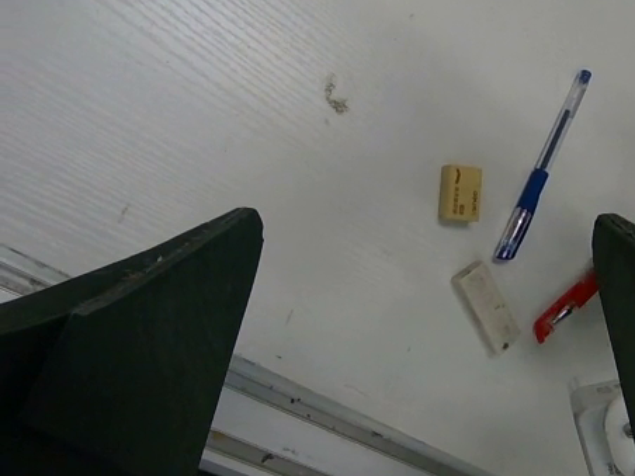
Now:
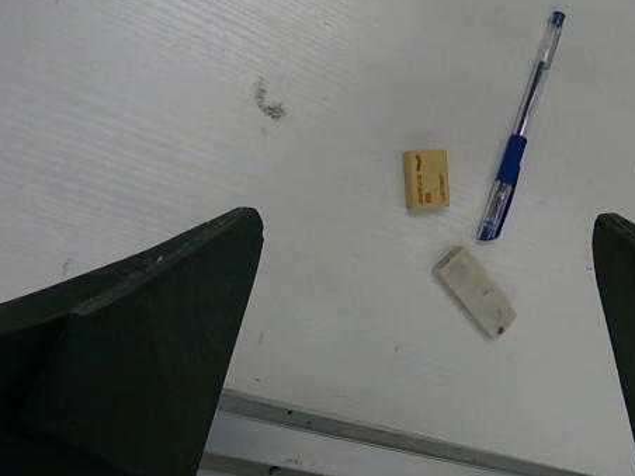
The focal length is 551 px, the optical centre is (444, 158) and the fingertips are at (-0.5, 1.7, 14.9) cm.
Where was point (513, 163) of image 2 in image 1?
[533, 194]
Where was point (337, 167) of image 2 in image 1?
[385, 168]
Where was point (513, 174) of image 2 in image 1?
[532, 204]
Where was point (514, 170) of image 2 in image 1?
[534, 200]
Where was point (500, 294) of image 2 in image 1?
[509, 311]
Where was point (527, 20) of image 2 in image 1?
[557, 76]
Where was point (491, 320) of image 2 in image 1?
[498, 335]
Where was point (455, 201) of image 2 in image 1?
[483, 217]
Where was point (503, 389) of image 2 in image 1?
[498, 405]
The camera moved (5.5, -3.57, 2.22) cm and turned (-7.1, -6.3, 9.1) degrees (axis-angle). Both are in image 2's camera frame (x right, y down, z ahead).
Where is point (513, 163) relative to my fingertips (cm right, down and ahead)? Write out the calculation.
Match in image 1: (533, 194)
Lens distortion: small
With the camera's turn undone = (533, 194) rotated by (7.1, 6.3, -9.1) degrees = (596, 106)
Shift in x = 596 - 513 = 83 px
Pixels from centre = 596 - 444 = 152 px
Depth = (focal length * move right - pixels from centre * move ahead) / shift = (551 * 5.5 - 152 * 2.22) / 83 = (3030.5 - 337.44) / 83 = 2693.06 / 83 = 32.4 cm
Right of the camera = (x - centre x) * depth / focal length = (513 - 444) * 32.4 / 551 = 4.1 cm
Down from the camera = (y - centre y) * depth / focal length = (163 - 158) * 32.4 / 551 = 0.3 cm
From the fingertips = (right, down, depth) - fingertips = (4.1, 0.3, 32.4) - (-0.5, 1.7, 14.9) = (4.6, -1.4, 17.5) cm
If I closed now, would that point be between the fingertips? no
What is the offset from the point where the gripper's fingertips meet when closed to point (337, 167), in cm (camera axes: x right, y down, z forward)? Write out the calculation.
Match in image 1: (385, 168)
Lens distortion: small
With the camera's turn undone = (385, 168) rotated by (7.1, 6.3, -9.1) degrees = (442, 104)
Shift in x = 442 - 337 = 105 px
Pixels from centre = 442 - 444 = -2 px
Depth = (focal length * move right - pixels from centre * move ahead) / shift = (551 * 5.5 - (-2) * 2.22) / 105 = (3030.5 - (-4.44)) / 105 = 3034.94 / 105 = 28.9 cm
Right of the camera = (x - centre x) * depth / focal length = (337 - 444) * 28.9 / 551 = -5.6 cm
Down from the camera = (y - centre y) * depth / focal length = (167 - 158) * 28.9 / 551 = 0.5 cm
From the fingertips = (right, down, depth) - fingertips = (-5.6, 0.5, 28.9) - (-0.5, 1.7, 14.9) = (-5.1, -1.2, 14.0) cm
If I closed now, would that point be between the fingertips? no
